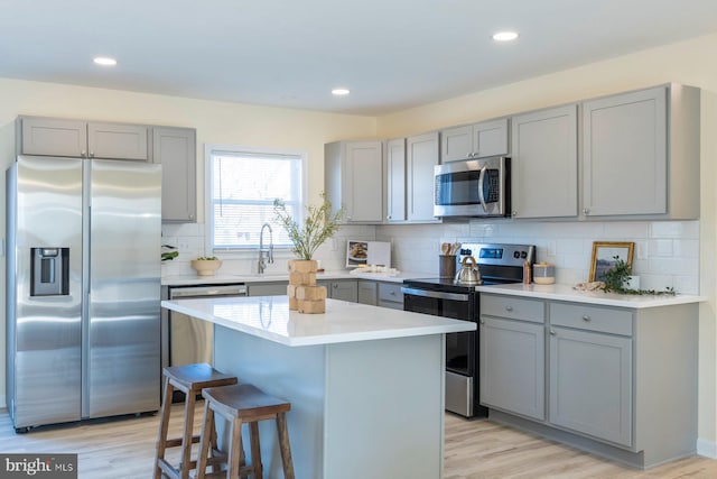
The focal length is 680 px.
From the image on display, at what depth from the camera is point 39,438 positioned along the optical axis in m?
4.33

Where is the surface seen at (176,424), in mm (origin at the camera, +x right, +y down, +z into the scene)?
(-1230, 1249, 4574)

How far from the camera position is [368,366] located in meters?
2.81

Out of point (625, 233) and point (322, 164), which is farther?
point (322, 164)

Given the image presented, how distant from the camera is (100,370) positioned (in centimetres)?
464

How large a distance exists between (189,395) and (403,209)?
3065 millimetres

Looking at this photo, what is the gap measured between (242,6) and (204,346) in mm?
2749

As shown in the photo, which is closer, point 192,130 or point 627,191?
point 627,191

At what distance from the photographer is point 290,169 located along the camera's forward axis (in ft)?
20.6

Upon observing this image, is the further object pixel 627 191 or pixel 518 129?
pixel 518 129

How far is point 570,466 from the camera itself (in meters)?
3.80

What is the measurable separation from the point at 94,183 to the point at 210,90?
1.28m

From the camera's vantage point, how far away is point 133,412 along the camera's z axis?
4766 mm

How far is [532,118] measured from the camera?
15.1 feet

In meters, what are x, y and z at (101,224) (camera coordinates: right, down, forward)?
(-1.75, -0.10, 4.62)

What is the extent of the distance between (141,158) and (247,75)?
42.8 inches

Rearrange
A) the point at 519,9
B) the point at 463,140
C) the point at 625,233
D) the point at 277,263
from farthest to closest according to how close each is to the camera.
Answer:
1. the point at 277,263
2. the point at 463,140
3. the point at 625,233
4. the point at 519,9

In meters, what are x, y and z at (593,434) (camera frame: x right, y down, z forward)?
(1.36, 1.13, 3.91)

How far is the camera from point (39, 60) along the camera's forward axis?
4.45 m

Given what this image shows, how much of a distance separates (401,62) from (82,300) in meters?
2.68

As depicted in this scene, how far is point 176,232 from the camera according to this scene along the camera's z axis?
18.5 feet

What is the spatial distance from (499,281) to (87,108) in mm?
3433

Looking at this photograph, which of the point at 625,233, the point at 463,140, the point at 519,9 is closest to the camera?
the point at 519,9
